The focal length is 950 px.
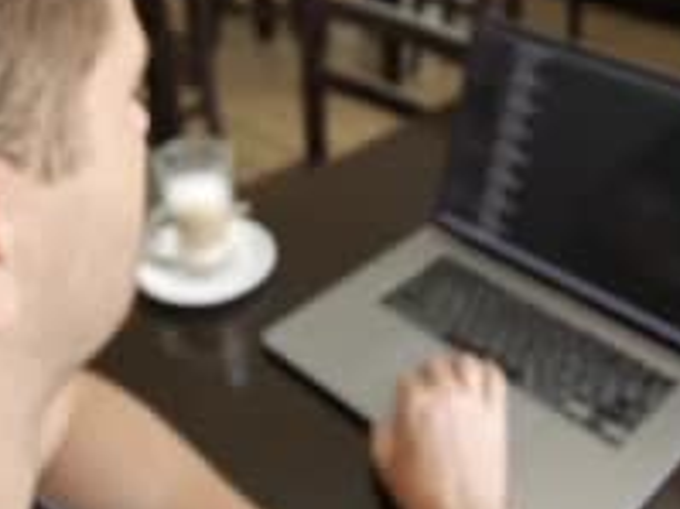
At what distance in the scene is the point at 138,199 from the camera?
53cm

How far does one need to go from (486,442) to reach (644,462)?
139 mm

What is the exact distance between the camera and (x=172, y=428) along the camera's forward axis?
804mm

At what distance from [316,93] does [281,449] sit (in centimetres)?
87

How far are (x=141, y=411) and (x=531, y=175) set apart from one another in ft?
1.35

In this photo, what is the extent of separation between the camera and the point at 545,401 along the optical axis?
811mm

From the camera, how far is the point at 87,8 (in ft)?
1.43

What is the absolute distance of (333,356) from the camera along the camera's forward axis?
33.9 inches

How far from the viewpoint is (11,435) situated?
0.49 meters

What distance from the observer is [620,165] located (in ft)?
2.71

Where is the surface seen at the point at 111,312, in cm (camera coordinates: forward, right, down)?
(53, -12, 3)

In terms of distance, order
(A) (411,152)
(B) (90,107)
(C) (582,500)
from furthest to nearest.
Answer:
(A) (411,152), (C) (582,500), (B) (90,107)

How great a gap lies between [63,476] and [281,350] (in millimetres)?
219

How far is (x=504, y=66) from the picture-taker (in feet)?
2.92

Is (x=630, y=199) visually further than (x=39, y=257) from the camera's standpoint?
Yes

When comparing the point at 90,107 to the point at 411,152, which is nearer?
the point at 90,107

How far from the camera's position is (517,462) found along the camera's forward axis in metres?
0.76

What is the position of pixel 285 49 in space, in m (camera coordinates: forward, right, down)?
(3.18, -0.18, -0.70)

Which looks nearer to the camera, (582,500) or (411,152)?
(582,500)

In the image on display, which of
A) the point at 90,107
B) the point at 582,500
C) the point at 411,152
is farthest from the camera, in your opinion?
the point at 411,152

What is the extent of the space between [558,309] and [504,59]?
9.5 inches

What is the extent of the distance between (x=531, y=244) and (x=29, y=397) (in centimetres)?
55

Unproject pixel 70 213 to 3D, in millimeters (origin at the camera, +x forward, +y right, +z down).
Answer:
(466, -129, -22)
